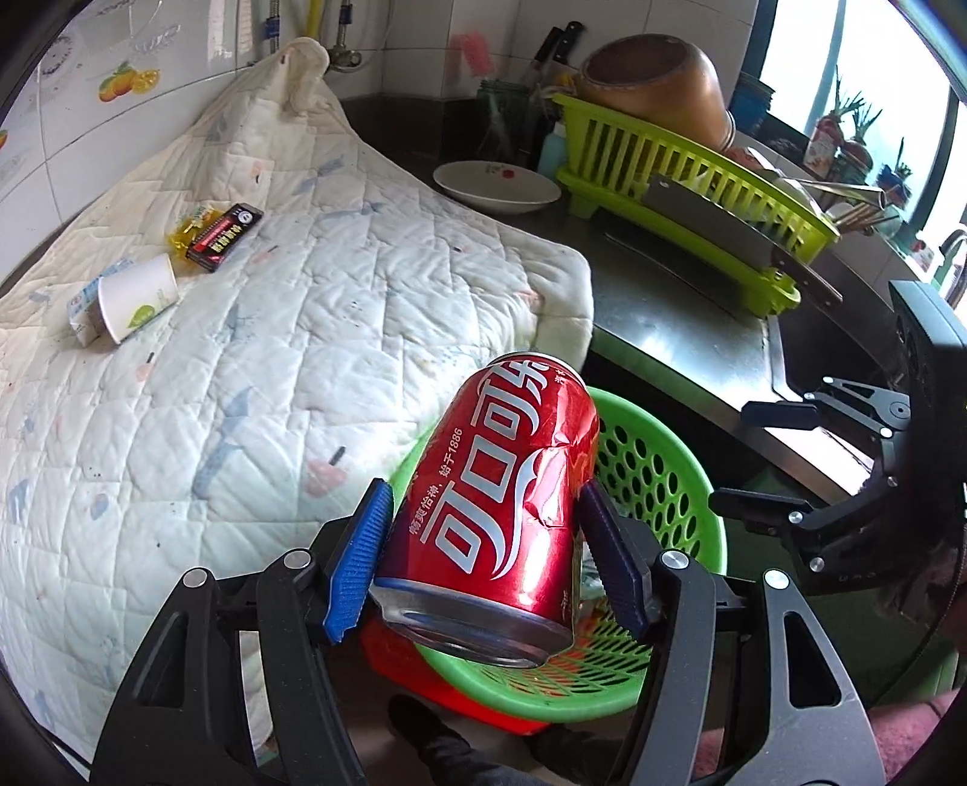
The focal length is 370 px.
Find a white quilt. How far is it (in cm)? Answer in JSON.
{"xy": [243, 421], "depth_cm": 21.4}
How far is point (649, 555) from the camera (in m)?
0.075
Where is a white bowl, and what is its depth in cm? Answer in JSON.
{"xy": [505, 189], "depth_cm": 51.6}
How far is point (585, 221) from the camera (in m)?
0.494
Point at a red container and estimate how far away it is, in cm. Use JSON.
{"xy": [478, 566], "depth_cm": 7.9}
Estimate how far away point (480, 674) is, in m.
0.183
